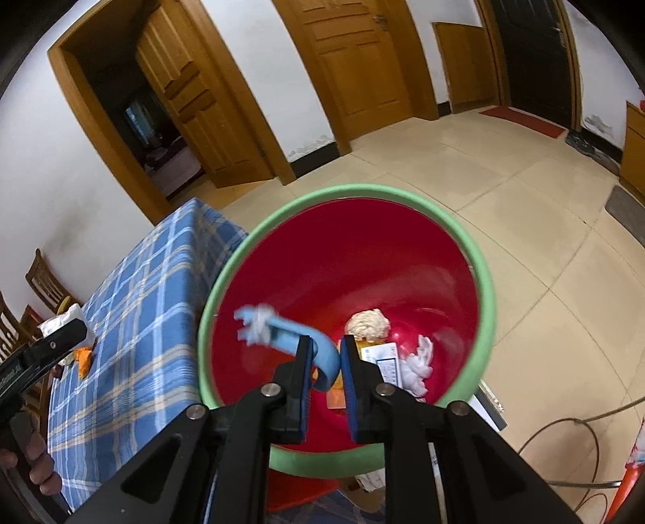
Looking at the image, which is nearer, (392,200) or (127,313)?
(392,200)

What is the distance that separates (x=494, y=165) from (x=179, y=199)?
313.9cm

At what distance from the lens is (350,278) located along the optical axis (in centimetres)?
33.0

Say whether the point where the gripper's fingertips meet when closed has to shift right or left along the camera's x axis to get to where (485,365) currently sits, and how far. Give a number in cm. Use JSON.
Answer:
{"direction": "right", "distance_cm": 8.5}

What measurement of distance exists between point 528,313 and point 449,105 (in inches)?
76.85

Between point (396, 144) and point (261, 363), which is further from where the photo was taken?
point (396, 144)

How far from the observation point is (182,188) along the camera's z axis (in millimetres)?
2835

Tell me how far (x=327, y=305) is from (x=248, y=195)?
160.6 cm

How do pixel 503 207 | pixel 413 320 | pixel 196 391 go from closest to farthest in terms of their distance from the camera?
pixel 196 391
pixel 413 320
pixel 503 207

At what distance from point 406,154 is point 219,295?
1480 mm

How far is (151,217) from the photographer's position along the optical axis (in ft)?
4.281

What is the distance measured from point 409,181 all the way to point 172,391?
4.193 feet

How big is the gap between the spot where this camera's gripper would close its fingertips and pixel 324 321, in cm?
25.0

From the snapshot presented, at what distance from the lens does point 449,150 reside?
1.224 m

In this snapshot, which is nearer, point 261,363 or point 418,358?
point 261,363

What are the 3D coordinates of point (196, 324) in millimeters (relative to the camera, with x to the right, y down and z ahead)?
(-115, 40, 202)

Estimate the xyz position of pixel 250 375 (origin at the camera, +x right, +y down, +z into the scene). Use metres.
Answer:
(-0.075, 0.097, 0.234)

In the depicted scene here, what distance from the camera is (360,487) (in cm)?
25.4

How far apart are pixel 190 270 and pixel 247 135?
5.293 ft

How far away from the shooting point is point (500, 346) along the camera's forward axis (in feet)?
1.761

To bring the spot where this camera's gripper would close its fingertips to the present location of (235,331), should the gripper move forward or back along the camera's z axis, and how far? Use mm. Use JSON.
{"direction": "forward", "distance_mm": 110}

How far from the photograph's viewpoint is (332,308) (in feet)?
1.209

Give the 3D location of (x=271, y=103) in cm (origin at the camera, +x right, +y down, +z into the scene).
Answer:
(-30.9, -104.9, 117.2)

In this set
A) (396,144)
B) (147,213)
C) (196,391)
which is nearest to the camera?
(196,391)

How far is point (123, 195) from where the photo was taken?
1.119 m

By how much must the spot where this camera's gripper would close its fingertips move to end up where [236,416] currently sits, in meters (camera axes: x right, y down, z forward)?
(-0.027, 0.004, -0.067)

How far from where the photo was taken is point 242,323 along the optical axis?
252 mm
